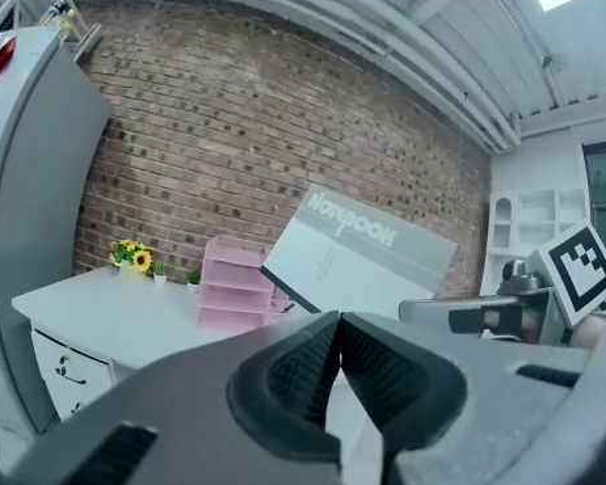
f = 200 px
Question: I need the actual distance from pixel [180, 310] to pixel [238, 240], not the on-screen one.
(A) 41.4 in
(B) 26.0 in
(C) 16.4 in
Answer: C

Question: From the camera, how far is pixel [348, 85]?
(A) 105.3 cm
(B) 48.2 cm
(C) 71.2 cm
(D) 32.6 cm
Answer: A

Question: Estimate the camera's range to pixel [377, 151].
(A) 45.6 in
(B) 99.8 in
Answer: A

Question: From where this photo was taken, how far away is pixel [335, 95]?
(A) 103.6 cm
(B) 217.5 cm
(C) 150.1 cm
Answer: A

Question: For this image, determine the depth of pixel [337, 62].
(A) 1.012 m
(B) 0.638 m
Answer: A

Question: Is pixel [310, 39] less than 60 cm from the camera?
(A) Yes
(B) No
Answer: B

